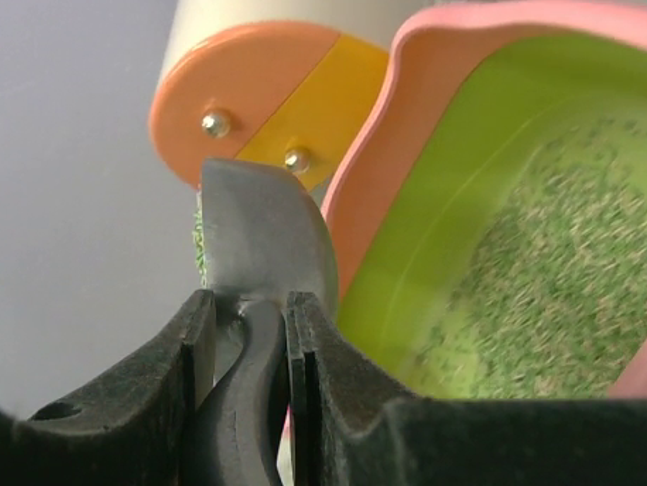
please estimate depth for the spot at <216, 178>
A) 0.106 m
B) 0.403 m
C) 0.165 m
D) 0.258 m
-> C
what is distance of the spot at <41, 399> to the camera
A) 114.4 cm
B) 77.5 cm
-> B
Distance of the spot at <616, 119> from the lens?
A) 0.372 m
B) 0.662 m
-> A
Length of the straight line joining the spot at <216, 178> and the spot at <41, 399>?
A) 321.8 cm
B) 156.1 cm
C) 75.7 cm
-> C
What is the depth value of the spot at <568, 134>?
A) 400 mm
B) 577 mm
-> A
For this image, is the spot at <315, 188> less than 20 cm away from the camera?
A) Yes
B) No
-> B
